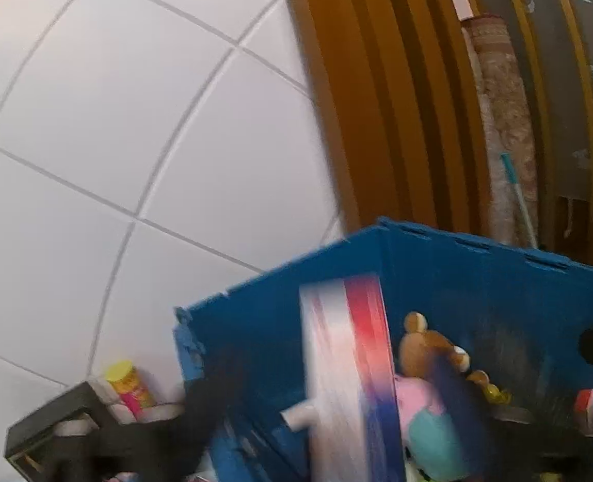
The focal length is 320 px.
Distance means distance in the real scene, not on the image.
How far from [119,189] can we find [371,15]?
63.6 cm

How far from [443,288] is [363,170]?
1.041 ft

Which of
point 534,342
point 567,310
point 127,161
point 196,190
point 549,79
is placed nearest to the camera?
point 567,310

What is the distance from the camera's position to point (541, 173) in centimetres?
98.7

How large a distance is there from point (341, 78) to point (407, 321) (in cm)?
50.0

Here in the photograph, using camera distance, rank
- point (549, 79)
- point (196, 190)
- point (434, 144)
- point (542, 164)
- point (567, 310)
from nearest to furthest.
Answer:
point (567, 310) → point (196, 190) → point (434, 144) → point (549, 79) → point (542, 164)

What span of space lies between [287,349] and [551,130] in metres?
1.25

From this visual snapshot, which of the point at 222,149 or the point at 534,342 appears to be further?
the point at 222,149

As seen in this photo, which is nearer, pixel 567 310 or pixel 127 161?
pixel 567 310

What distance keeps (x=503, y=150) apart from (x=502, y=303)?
757 mm

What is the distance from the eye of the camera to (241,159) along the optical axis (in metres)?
0.66

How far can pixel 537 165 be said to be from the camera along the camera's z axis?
3.240ft

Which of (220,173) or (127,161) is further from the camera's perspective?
(220,173)

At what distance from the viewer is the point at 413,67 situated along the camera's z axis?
63.8 centimetres

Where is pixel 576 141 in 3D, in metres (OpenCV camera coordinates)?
(1.051, -0.421, 0.814)

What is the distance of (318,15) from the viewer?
0.55 meters

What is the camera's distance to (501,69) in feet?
2.55

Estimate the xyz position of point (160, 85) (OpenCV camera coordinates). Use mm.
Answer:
(-285, -319, 551)

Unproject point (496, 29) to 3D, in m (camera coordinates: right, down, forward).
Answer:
(0.632, -0.737, 0.725)

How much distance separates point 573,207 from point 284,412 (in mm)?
1342

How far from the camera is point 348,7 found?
57.2 centimetres

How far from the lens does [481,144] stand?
2.542 ft

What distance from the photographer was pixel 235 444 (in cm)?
19.1
